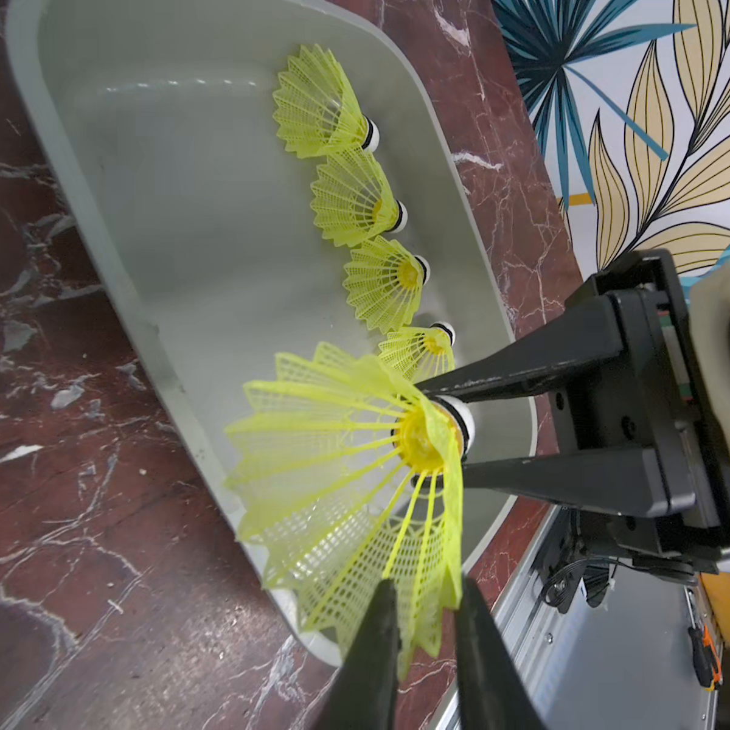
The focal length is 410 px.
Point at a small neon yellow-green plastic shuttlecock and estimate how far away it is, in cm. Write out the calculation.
Pixel: (324, 125)
Opposite edges: (277, 133), (352, 89)
Apparent span = √((352 − 277)² + (133 − 89)²) = 87 px
True span ≈ 6.2 cm
Depth = focal length × true span ÷ apparent span = 410 × 6.2 ÷ 87 = 29.2 cm
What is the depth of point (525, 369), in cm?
14.3
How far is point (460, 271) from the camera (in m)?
0.362
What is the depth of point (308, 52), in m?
0.277
